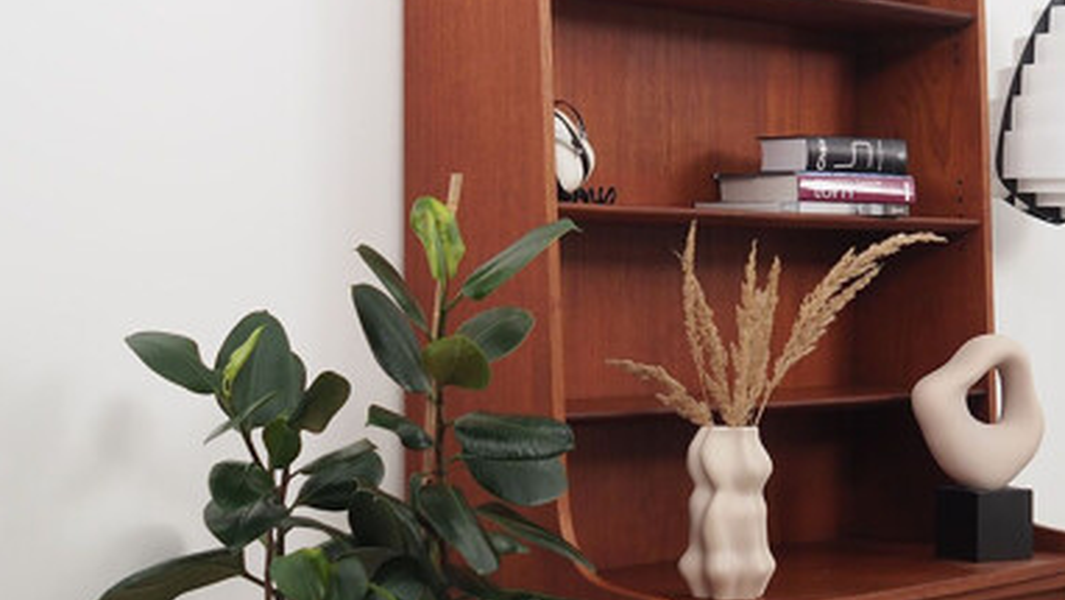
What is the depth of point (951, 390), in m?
3.811
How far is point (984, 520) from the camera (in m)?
3.809
